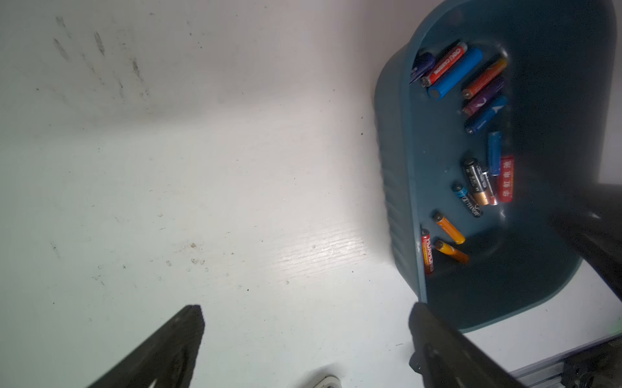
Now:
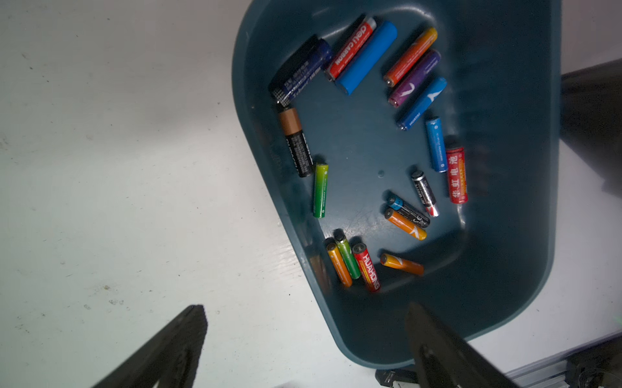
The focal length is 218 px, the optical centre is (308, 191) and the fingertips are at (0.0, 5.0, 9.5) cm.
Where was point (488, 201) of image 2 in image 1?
[529, 203]
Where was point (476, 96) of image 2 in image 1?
[529, 114]
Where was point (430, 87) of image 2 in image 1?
[495, 102]
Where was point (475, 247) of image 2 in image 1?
[511, 243]
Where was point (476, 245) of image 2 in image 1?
[512, 241]
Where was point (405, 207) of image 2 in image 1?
[467, 196]
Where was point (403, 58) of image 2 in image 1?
[480, 77]
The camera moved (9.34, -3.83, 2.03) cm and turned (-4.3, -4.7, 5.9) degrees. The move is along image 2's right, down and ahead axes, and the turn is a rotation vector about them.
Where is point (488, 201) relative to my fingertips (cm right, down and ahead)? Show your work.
In image 1: (529, 203)
Lens distortion: small
Corrected for the turn = (529, 203) rotated by (4.3, 4.7, -5.9) degrees = (569, 161)
Shift in x = 569 - 488 = 81 px
Pixels from centre = 569 - 308 = 261 px
Depth = (focal length × move right - pixels from centre × move ahead) / shift = (218 × 9.34 - 261 × 2.03) / 81 = (2036.12 - 529.83) / 81 = 1506.29 / 81 = 18.6 cm
Right of the camera = (x - centre x) × depth / focal length = (488 - 308) × 18.6 / 218 = 15.4 cm
Down from the camera = (y - centre y) × depth / focal length = (201 - 191) × 18.6 / 218 = 0.9 cm
From the fingertips = (right, down, depth) - fingertips = (15.4, 0.9, 18.6) - (0.0, 5.0, 9.5) = (15.4, -4.1, 9.1) cm
Would the fingertips close on that exact spot? no
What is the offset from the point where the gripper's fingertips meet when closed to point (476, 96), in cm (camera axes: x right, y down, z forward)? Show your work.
In image 1: (529, 114)
Lens distortion: small
Corrected for the turn = (529, 114) rotated by (4.3, 4.7, -5.9) degrees = (566, 60)
Shift in x = 566 - 476 = 90 px
Pixels from centre = 566 - 308 = 258 px
Depth = (focal length × move right - pixels from centre × move ahead) / shift = (218 × 9.34 - 258 × 2.03) / 90 = (2036.12 - 523.74) / 90 = 1512.38 / 90 = 16.8 cm
Right of the camera ≈ 13.0 cm
Down from the camera ≈ -7.0 cm
From the fingertips = (right, down, depth) - fingertips = (13.0, -7.0, 16.8) - (0.0, 5.0, 9.5) = (13.0, -12.0, 7.3) cm
Would the fingertips close on that exact spot? no
